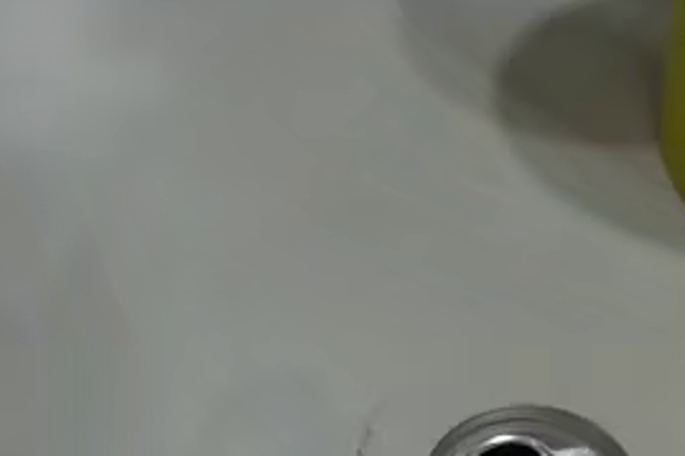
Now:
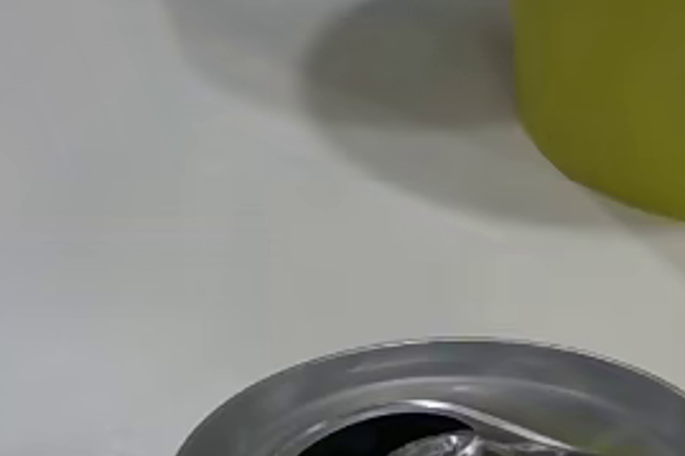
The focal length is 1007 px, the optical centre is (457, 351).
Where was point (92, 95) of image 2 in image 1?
[338, 77]
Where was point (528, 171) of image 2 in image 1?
[657, 195]
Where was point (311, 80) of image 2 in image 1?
[504, 87]
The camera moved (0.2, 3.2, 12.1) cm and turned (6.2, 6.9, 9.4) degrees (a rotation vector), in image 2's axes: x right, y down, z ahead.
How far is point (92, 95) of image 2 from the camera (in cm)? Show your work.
Match in image 1: (338, 77)
Lens distortion: small
With the camera's turn undone = (338, 77) rotated by (-6.2, -6.9, -9.4) degrees = (182, 219)
Parallax in y = 219 - 95 = 124 px
Pixels from centre = 219 - 351 = -132 px
Depth = (focal length * move down - pixels from centre * move ahead) / parallax = (1007 * 3.2 - (-132) * 12.1) / 124 = (3222.4 - (-1597.2)) / 124 = 4819.6 / 124 = 38.9 cm
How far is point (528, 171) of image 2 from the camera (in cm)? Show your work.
Match in image 1: (657, 195)
Lens distortion: small
With the camera's turn undone = (657, 195) rotated by (-6.2, -6.9, -9.4) degrees = (514, 286)
Parallax in y = 286 - 171 = 115 px
Pixels from centre = 286 - 351 = -65 px
Depth = (focal length * move down - pixels from centre * move ahead) / parallax = (1007 * 3.2 - (-65) * 12.1) / 115 = (3222.4 - (-786.5)) / 115 = 4008.9 / 115 = 34.9 cm
